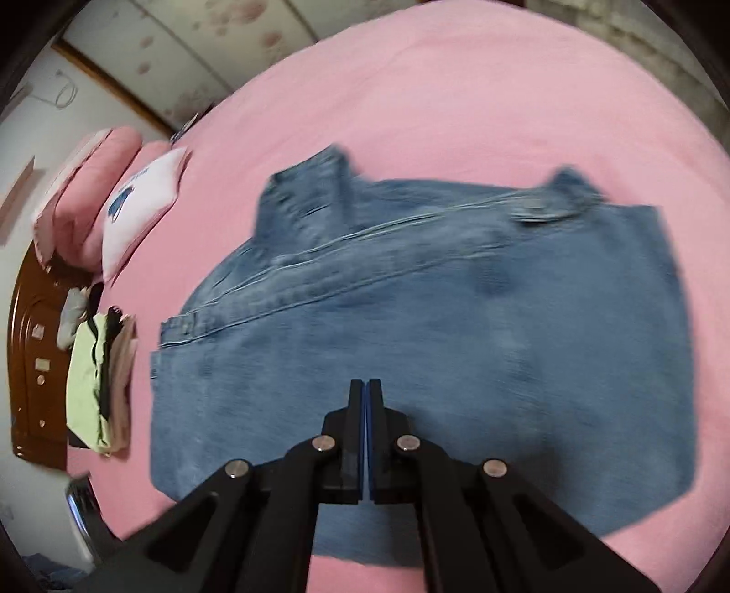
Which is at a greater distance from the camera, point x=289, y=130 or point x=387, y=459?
point x=289, y=130
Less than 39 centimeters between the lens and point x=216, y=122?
no
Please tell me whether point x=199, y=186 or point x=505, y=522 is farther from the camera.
point x=199, y=186
